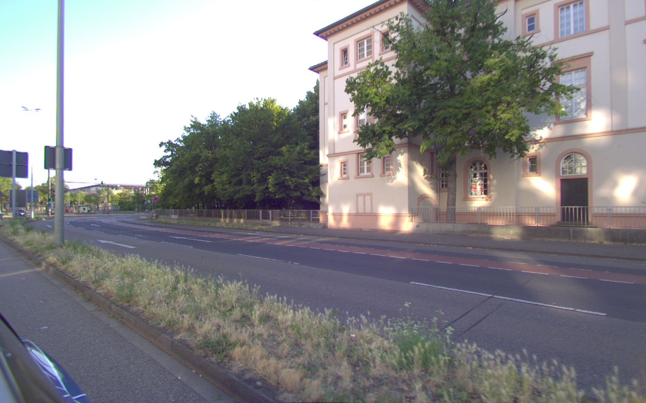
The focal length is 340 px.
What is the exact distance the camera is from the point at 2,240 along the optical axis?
15.4m

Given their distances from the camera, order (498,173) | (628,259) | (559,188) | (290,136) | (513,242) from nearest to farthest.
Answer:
(628,259) → (513,242) → (559,188) → (498,173) → (290,136)

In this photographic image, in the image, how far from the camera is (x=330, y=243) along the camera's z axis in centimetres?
1493

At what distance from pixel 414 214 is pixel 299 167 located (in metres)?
11.9

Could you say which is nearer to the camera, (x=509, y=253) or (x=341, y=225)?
(x=509, y=253)

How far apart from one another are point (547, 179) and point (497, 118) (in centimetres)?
631

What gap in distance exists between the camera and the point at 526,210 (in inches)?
709

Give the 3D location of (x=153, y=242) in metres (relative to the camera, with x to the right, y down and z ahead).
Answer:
(-7.34, 1.82, 14.95)

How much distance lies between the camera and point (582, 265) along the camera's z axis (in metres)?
8.76

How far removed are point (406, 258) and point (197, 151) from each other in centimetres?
2488

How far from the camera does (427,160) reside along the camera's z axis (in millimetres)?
19990

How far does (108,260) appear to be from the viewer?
8.00m

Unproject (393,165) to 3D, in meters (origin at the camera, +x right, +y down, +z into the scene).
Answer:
(4.21, -1.94, 18.84)

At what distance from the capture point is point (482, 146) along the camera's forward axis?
19071mm

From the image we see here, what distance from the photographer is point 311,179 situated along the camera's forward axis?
26452mm

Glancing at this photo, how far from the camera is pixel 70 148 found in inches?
442

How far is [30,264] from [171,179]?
25087mm

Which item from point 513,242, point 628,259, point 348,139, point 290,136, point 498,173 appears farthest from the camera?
point 290,136

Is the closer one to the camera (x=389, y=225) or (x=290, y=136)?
(x=389, y=225)

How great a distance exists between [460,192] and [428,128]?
643 cm

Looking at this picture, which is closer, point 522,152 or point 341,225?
point 522,152

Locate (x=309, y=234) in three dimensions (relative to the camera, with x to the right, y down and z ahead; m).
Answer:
(-0.51, 1.91, 19.20)

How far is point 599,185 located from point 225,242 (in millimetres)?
17644
